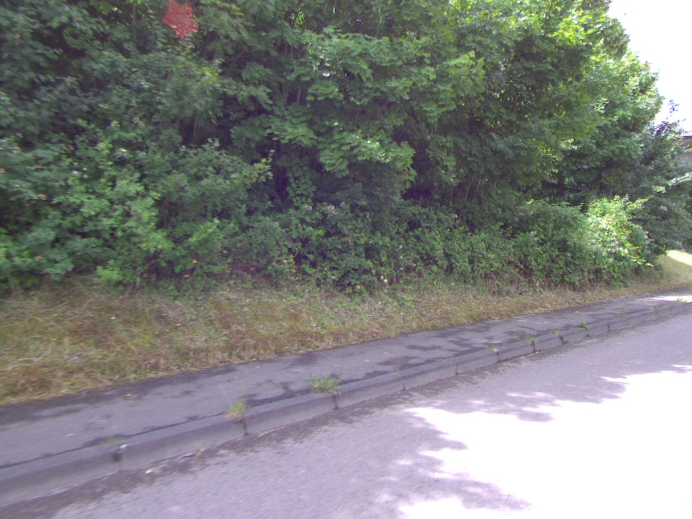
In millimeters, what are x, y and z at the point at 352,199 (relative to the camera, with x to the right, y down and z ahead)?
(97, -958, 8347)

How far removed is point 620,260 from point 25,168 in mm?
15020

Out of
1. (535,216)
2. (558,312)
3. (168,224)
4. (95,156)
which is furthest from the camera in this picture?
(535,216)

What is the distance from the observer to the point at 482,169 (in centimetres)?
1072

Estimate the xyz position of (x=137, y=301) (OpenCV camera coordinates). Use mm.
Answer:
(-2466, 480, 5760)

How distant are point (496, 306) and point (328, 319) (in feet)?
14.0

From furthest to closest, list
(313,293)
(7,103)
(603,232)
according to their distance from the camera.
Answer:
(603,232) > (313,293) > (7,103)

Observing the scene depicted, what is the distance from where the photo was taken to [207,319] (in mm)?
5992

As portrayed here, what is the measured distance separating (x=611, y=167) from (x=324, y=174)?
42.4 ft

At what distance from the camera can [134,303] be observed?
5.72 metres

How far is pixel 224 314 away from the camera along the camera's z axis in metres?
6.25

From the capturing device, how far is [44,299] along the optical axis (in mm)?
5168

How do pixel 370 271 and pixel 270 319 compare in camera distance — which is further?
pixel 370 271

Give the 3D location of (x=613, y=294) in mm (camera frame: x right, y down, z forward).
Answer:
(7175, 893, 14151)

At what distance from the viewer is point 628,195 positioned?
50.9 feet

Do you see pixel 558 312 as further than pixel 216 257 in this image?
Yes

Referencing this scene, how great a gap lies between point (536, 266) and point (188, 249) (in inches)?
344

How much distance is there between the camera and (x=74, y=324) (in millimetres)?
5023

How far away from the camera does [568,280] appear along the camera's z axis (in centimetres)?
1321

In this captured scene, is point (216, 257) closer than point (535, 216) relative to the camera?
Yes

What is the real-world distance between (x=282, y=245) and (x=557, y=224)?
7921mm

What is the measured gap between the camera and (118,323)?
5.30 m

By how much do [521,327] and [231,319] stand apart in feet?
16.1
